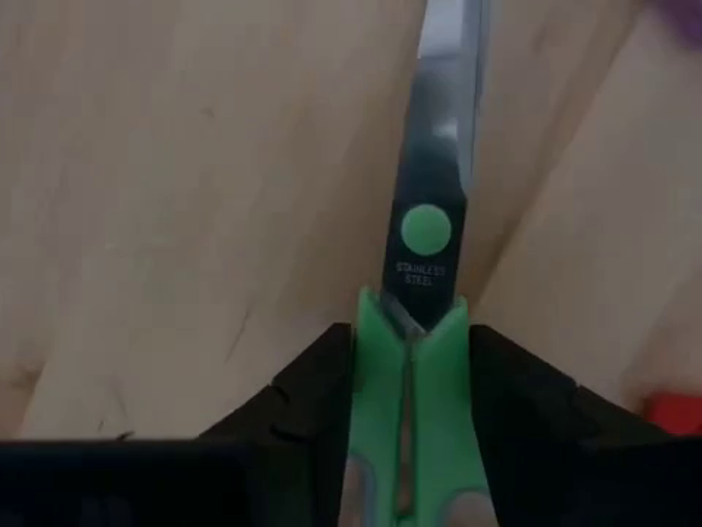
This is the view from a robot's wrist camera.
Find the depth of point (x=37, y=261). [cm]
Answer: 12.0 cm
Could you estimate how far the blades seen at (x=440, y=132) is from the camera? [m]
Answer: 0.095 m
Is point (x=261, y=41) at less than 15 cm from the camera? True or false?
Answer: true
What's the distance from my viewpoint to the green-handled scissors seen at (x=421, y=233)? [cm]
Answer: 9.5 cm
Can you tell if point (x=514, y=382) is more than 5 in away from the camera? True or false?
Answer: false
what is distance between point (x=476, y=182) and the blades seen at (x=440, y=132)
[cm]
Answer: 2.7 cm
